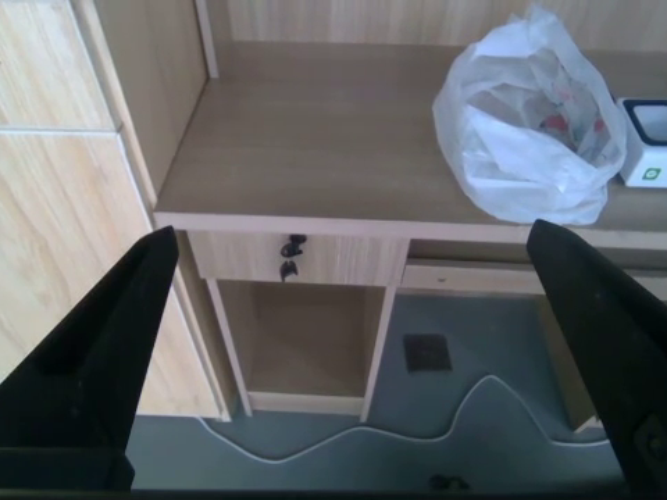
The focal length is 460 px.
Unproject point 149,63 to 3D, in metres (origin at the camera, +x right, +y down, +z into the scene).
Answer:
(-0.198, -0.201, 0.480)

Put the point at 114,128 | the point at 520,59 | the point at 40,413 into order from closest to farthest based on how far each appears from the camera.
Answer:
the point at 40,413
the point at 114,128
the point at 520,59

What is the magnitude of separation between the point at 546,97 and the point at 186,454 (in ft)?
3.051

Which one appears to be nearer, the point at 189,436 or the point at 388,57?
the point at 388,57

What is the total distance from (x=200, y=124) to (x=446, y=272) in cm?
38.6

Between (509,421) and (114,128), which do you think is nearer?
(114,128)

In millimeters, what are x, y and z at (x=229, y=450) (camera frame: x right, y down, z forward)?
(-220, 427, 945)

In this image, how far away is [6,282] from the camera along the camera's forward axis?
59.2 centimetres

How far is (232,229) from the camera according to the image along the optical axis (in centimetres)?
51.7

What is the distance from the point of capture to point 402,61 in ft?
2.447

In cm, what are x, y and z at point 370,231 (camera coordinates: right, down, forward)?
(4.1, -2.0, 52.2)

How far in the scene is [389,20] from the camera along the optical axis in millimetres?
750

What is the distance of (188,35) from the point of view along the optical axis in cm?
60.5

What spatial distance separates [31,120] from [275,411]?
2.543 feet

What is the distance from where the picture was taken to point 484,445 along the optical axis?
98.1cm

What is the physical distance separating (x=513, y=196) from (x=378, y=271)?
190 millimetres

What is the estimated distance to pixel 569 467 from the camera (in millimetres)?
965

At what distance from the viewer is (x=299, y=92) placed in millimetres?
676

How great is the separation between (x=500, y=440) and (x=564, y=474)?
13.4 cm

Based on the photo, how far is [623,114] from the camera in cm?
57.8

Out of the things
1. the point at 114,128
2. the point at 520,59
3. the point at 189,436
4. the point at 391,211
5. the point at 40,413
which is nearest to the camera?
the point at 40,413

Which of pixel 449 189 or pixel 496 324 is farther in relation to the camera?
pixel 496 324

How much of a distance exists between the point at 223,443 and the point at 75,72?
80.4 centimetres
